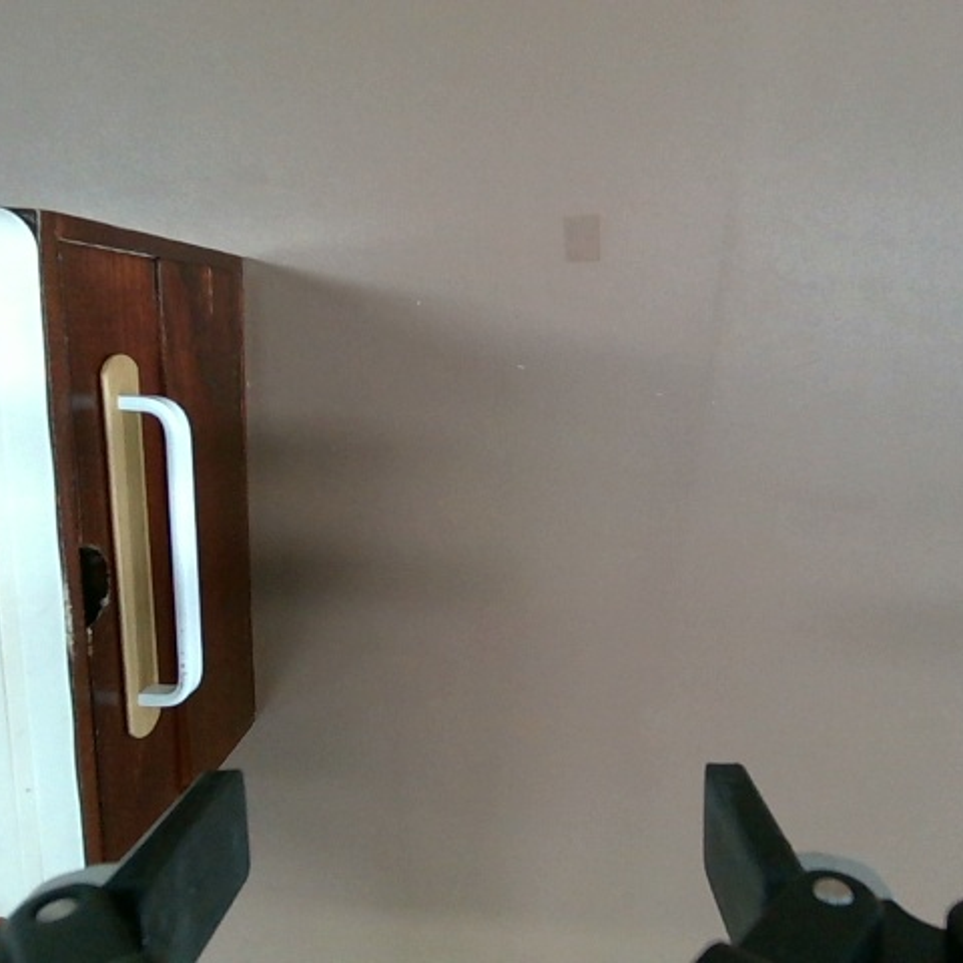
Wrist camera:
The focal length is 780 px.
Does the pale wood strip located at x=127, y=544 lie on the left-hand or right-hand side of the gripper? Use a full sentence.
Aligning the TCP with the pale wood strip located at x=127, y=544 requires a shift to the left.
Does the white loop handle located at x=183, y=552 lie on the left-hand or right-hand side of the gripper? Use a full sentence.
Aligning the TCP with the white loop handle located at x=183, y=552 requires a shift to the left.
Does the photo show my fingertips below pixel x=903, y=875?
No.
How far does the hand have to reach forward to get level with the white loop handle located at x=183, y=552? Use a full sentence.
The approach depth from the fingertips to the white loop handle located at x=183, y=552 is about 25.1 cm.
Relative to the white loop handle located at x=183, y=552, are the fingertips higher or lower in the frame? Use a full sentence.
The fingertips are lower in the frame.
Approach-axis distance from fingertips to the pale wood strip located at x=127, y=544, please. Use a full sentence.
Projected onto the approach axis, the distance from the fingertips to the pale wood strip located at x=127, y=544 comes to 23.9 cm.
